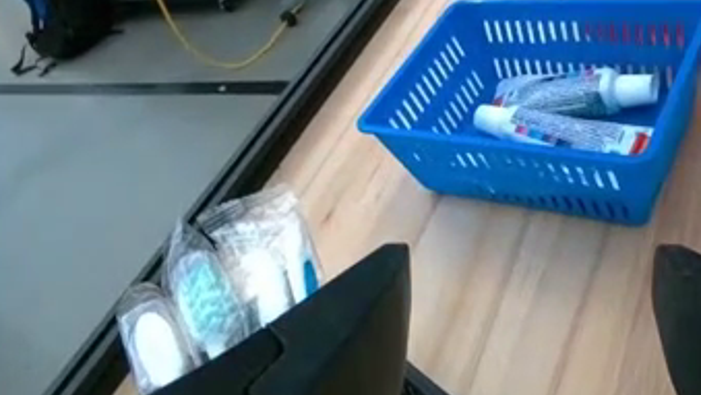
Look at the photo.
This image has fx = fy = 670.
Out of point column 563, row 344 and point column 73, row 147, the one further from the camera is point column 73, row 147.
The depth of point column 118, row 387 is 14.6 inches.
From where the picture was taken, point column 606, row 42 is about 13.2 inches away.
Measured from the camera, point column 486, row 309 is 11.8 inches away.
The distance between the lens and point column 197, row 156 is 91.4 inches.
From the lens, point column 180, row 278 is about 10.9 inches away.
